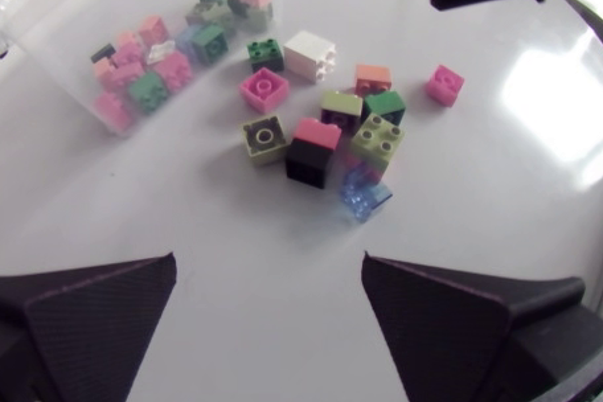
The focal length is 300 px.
What's the minimum gripper opening that fits around the green brick at pixel (376, 142)? Tell me briefly.

2.9 centimeters or so.

What's the straight distance from the green brick at pixel (376, 142) over to the container at pixel (126, 31)? Tell me briefly.

About 20.6 centimeters.

